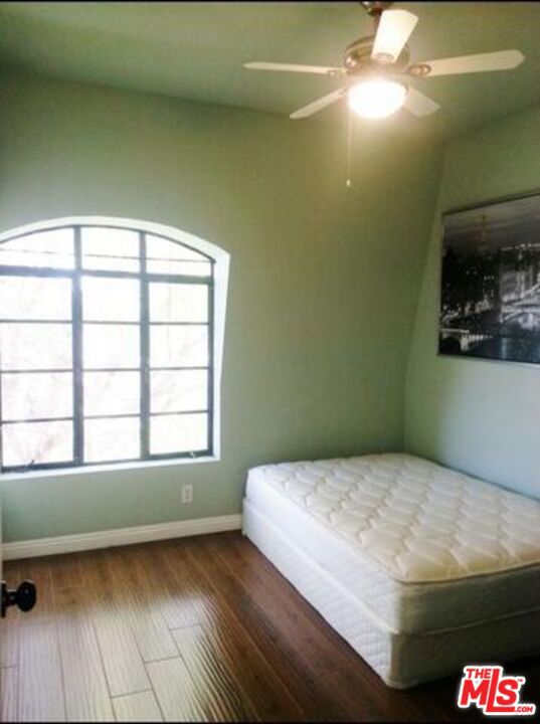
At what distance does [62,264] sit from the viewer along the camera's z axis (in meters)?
3.38

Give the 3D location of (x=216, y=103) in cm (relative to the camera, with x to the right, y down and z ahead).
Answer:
(-31, -152, 322)

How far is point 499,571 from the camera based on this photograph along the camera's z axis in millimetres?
2311

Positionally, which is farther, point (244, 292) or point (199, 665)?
point (244, 292)

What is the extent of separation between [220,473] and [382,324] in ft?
5.26

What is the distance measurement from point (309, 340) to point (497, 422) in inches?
52.6

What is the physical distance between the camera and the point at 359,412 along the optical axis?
13.5 ft

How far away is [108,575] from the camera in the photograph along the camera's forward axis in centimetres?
311

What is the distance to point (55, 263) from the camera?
3367mm

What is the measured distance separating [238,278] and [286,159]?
2.64 ft

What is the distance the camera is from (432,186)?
12.7 ft

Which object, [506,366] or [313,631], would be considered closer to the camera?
[313,631]

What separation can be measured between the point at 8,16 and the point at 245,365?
2233 mm

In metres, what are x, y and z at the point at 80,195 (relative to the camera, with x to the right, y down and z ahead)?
(-1.07, -0.94, 3.09)

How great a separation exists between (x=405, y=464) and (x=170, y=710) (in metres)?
2.28

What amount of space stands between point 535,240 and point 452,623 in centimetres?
214

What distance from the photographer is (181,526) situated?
365 centimetres

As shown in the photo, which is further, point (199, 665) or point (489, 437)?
point (489, 437)

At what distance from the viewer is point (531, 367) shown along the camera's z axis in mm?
3193

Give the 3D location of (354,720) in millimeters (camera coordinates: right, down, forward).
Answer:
(316, 1343, 2051)

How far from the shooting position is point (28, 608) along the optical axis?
8.16 ft
